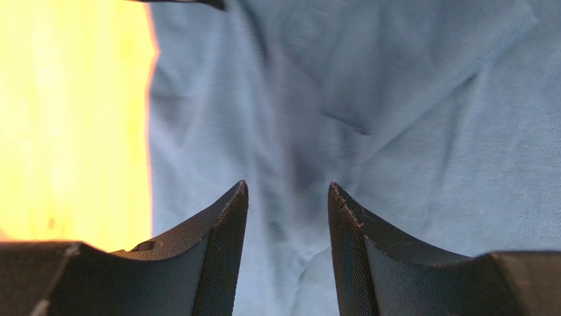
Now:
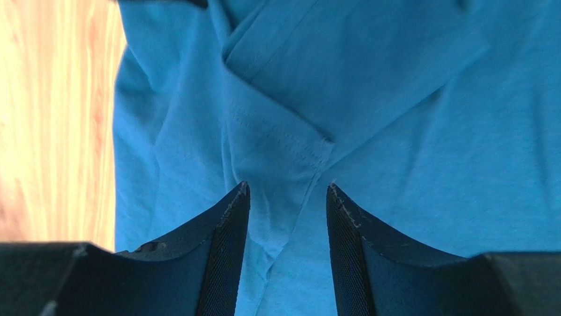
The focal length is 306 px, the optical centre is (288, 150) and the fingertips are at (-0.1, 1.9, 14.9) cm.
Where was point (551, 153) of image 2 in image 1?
out of view
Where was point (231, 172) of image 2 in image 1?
[258, 173]
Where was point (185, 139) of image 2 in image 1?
[212, 141]
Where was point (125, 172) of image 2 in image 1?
[157, 178]
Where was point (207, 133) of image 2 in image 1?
[233, 134]
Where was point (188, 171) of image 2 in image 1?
[216, 174]
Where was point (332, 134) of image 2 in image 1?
[364, 127]
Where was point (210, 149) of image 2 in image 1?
[237, 151]
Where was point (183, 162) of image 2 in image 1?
[211, 164]
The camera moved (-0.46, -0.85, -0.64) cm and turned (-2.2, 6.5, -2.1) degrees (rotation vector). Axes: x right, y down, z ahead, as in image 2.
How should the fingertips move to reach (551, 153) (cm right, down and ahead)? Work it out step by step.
Same point in image 1: out of view, so can't triangulate
Depth by eye ~ 14.2 cm
Right of the camera ~ 12.4 cm
Down from the camera ~ 0.2 cm
Offset = (right, down, depth) - fingertips = (12.4, 0.2, 14.2) - (-0.1, 1.9, 14.9) = (12.5, -1.7, -0.7) cm
Between the fingers? no
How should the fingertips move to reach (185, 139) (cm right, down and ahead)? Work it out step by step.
Same point in image 1: (212, 141)
Lens distortion: small
Corrected for the turn = (212, 141) rotated by (2.2, -6.5, 2.1) degrees = (174, 125)
Parallax in y = 125 - 139 = -14 px
Pixels from centre = 125 - 150 = -25 px
Depth = (focal length * move down - pixels from centre * move ahead) / parallax = (306 * (-0.85) - (-25) * (-0.64)) / (-14) = (-260.1 - 16) / (-14) = -276.1 / (-14) = 19.7 cm
Right of the camera = (x - centre x) * depth / focal length = (185 - 288) * 19.7 / 306 = -6.6 cm
Down from the camera = (y - centre y) * depth / focal length = (139 - 150) * 19.7 / 306 = -0.7 cm
Offset = (right, down, depth) - fingertips = (-6.6, -0.7, 19.7) - (-0.1, 1.9, 14.9) = (-6.5, -2.6, 4.8) cm
Between the fingers? no
